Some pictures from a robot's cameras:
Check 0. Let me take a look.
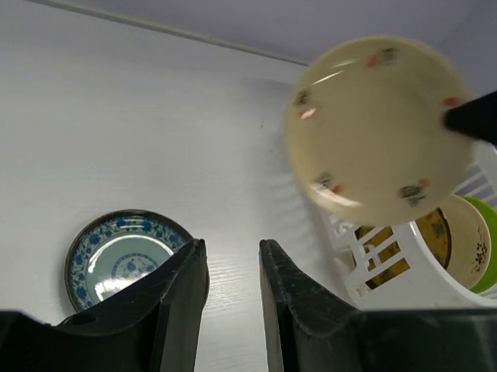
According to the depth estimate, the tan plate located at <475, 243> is 0.512 meters from the camera.
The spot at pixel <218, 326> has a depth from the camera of 0.421 meters.
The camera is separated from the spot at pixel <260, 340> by 0.434 meters.
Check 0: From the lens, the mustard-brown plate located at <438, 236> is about 0.486 meters away.
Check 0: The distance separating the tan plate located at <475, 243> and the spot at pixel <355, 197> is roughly 0.295 meters.
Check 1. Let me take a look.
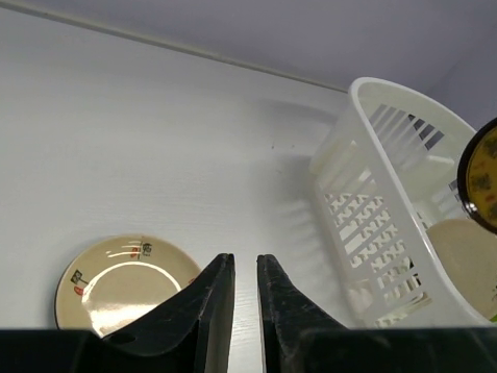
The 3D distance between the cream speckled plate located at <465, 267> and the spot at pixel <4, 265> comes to 0.544 meters.
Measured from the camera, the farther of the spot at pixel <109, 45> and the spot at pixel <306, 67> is the spot at pixel <306, 67>.
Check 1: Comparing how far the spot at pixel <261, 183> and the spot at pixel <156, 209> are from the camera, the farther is the spot at pixel <261, 183>.
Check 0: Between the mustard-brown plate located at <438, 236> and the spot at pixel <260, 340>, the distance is 0.258 meters.
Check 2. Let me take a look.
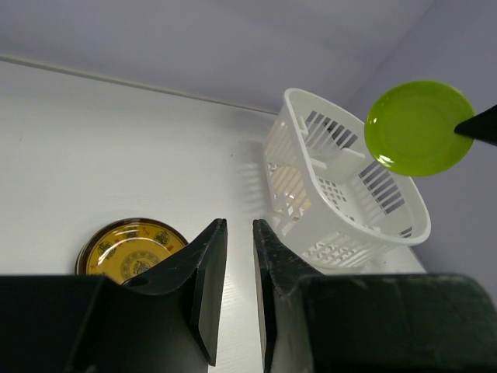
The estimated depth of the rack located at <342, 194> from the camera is 0.801 meters.
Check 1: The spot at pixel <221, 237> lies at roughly 0.507 meters from the camera.
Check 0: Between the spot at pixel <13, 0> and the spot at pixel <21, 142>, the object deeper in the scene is the spot at pixel <13, 0>.
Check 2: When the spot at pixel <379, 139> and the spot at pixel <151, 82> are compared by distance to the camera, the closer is the spot at pixel <379, 139>.
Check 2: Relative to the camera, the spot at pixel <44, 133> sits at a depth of 0.489 meters.
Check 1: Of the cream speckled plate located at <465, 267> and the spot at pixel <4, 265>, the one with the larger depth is the cream speckled plate located at <465, 267>.
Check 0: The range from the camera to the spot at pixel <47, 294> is 0.359 meters.
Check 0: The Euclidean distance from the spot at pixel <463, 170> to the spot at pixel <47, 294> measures 0.380 meters.
